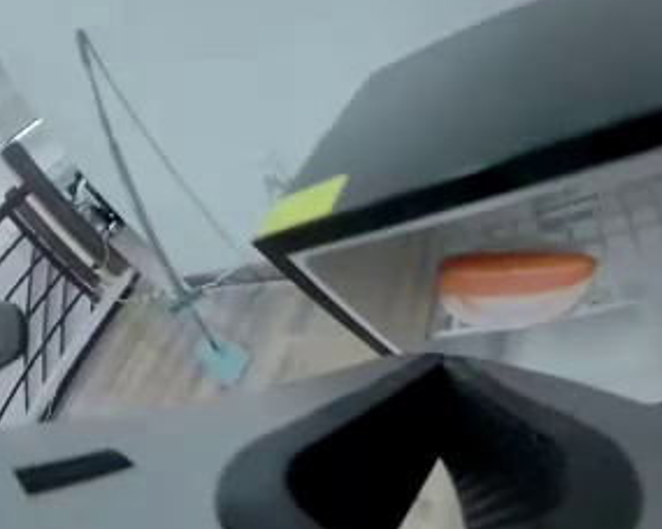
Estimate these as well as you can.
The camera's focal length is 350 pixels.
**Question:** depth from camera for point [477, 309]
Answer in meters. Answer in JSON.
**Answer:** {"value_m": 0.324}

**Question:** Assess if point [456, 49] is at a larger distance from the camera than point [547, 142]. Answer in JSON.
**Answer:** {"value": true}

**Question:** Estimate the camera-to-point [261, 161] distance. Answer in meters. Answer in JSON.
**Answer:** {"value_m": 0.799}

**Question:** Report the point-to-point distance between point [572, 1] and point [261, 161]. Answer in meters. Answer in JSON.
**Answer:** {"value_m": 0.696}

